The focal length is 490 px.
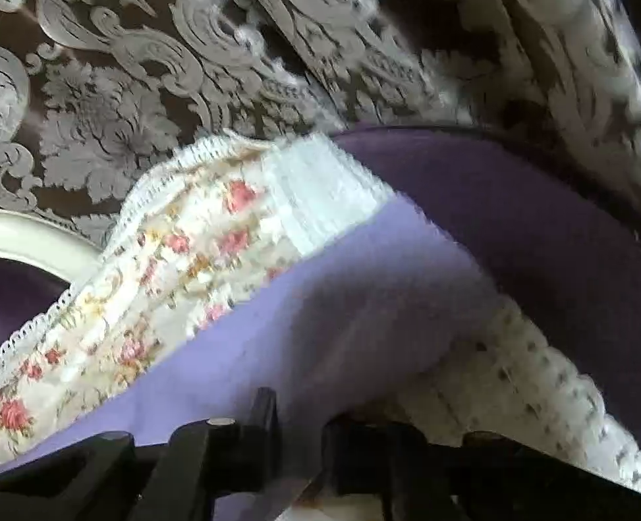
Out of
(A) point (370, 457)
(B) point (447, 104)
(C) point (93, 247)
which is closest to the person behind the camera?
(A) point (370, 457)

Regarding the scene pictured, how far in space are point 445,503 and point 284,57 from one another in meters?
0.29

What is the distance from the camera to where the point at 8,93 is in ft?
1.04

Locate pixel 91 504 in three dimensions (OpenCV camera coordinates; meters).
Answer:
(-0.034, 0.036, 0.061)

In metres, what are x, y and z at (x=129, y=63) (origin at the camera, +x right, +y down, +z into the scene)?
(-0.144, -0.153, 0.336)

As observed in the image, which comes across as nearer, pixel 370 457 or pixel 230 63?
pixel 370 457

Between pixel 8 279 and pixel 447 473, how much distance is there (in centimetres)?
42.5

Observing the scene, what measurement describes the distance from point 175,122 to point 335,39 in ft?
0.53

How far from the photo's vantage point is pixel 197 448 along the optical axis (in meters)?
0.08

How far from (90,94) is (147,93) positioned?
0.05 meters

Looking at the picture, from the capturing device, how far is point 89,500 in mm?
61

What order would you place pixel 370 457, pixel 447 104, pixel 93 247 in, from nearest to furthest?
pixel 370 457 < pixel 447 104 < pixel 93 247

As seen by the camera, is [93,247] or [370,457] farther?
[93,247]

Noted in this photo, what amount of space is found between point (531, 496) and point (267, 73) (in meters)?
0.30

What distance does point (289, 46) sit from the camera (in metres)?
0.30

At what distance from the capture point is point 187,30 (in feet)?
0.97

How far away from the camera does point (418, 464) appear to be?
78 millimetres

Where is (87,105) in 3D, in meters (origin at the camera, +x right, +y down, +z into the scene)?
(-0.189, -0.131, 0.359)

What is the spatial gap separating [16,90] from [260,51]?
20.3 centimetres

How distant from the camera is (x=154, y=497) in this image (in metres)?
0.06

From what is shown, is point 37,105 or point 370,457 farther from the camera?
point 37,105

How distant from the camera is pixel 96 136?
36.9 centimetres

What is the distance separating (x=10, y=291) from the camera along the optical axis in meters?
0.38
